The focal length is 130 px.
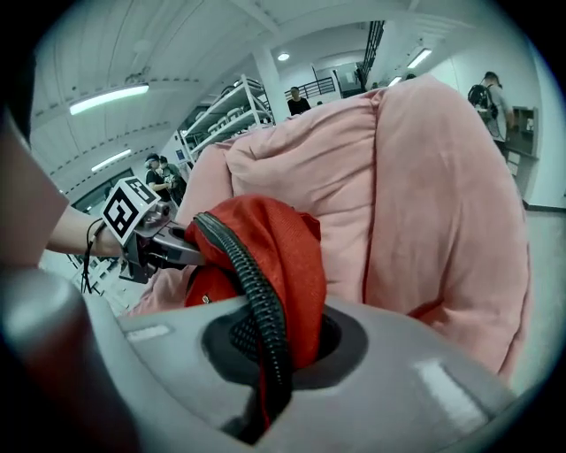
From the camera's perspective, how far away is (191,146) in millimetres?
2539

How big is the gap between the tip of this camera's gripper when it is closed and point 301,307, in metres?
0.03

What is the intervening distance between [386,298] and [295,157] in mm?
262

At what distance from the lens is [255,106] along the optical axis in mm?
1532

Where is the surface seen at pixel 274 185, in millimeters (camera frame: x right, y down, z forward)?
(-25, -79, 268)

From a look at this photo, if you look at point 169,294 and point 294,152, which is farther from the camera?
point 169,294

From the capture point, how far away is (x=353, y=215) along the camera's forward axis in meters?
0.21

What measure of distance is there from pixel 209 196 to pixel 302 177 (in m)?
0.28

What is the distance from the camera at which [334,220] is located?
9.08 inches

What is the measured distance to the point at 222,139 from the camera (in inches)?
94.32

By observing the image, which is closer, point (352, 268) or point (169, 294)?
point (352, 268)

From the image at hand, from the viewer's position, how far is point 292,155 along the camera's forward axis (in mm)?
233

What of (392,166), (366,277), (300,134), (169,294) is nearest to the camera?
(392,166)

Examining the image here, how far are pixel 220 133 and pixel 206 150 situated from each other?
229.2 cm

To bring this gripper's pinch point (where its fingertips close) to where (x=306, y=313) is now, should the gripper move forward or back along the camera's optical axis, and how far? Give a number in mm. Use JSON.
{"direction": "back", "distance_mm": 26}

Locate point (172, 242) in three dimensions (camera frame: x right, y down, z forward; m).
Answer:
(-0.175, 0.030, 0.169)

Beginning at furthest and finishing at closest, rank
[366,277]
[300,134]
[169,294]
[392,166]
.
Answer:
1. [169,294]
2. [300,134]
3. [366,277]
4. [392,166]

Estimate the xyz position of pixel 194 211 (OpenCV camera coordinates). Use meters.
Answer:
(-0.264, -0.036, 0.337)

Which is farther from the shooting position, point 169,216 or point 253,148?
point 253,148

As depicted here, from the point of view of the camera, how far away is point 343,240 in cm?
22.1

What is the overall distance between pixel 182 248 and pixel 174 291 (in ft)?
0.68

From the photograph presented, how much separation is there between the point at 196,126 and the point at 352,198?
3.25 metres

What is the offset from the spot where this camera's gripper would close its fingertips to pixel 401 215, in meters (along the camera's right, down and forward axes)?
(0.142, -0.063, 0.023)

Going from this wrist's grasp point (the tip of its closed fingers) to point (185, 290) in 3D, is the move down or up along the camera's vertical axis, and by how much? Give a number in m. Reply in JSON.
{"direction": "down", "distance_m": 0.116}

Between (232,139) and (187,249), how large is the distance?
1.172 ft

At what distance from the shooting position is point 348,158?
0.20m

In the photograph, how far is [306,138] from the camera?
0.21 metres
